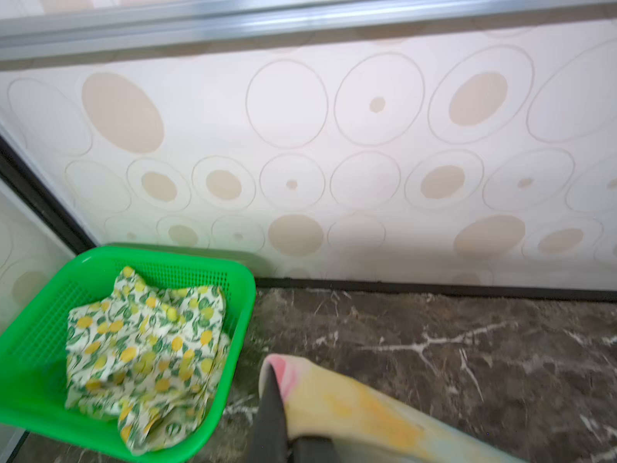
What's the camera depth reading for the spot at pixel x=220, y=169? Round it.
39 cm
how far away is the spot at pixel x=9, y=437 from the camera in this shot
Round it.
38 cm
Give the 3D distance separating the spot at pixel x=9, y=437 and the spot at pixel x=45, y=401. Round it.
13 cm
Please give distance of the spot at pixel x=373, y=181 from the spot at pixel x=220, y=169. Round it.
23 cm
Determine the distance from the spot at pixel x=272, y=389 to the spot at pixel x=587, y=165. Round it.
49 cm
